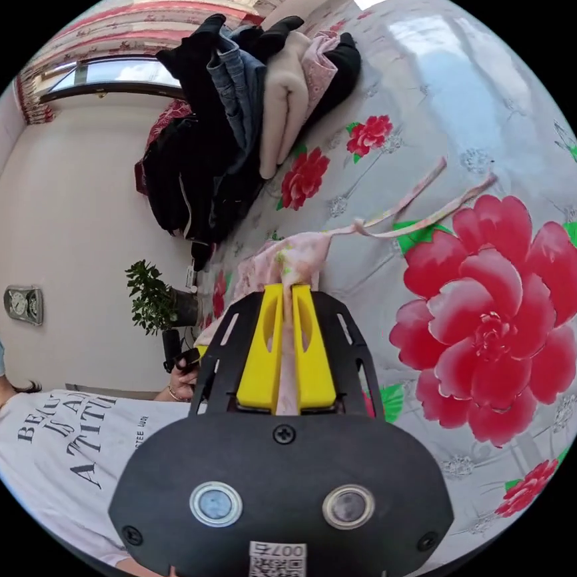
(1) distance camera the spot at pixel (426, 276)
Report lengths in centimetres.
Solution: 19.4
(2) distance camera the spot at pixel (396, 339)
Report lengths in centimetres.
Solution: 21.6
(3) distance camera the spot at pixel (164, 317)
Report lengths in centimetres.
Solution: 106.0
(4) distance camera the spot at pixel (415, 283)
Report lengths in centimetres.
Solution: 20.5
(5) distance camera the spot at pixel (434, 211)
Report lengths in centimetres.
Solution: 18.5
